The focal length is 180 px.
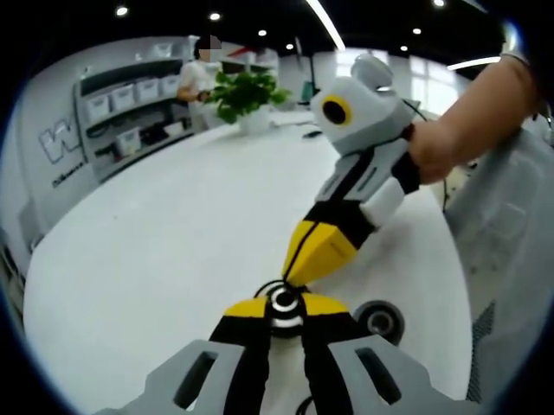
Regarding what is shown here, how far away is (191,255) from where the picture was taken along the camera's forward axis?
189 mm

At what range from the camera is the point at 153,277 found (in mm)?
162

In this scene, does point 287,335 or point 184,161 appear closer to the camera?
point 287,335

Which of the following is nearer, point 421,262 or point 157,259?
point 421,262

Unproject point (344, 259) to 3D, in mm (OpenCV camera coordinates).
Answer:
(40, 30, 109)

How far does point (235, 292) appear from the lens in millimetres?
148

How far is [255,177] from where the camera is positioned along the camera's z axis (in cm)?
34.8

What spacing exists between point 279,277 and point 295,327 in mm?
56

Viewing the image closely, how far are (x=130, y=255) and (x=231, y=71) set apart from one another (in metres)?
3.85

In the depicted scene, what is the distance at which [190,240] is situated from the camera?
21.0 cm

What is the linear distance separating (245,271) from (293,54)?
5.78 metres

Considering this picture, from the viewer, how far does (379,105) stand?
0.10 metres

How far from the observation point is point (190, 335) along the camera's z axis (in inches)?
4.38

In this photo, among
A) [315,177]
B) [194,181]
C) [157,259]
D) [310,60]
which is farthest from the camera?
[310,60]

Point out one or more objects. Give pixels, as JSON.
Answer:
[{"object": "rubber ring", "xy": [279, 286]}]

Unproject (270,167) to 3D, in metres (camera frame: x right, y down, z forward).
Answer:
(-0.023, -0.096, 0.384)

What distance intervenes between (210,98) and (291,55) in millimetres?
5134

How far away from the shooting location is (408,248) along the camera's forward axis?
16.6 centimetres
